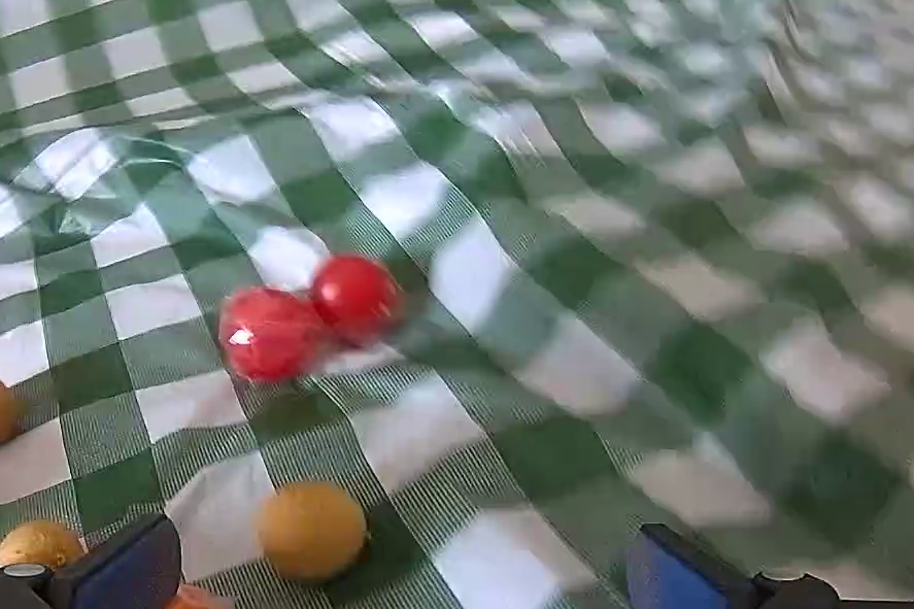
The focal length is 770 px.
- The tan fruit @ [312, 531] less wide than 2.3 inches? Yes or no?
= Yes
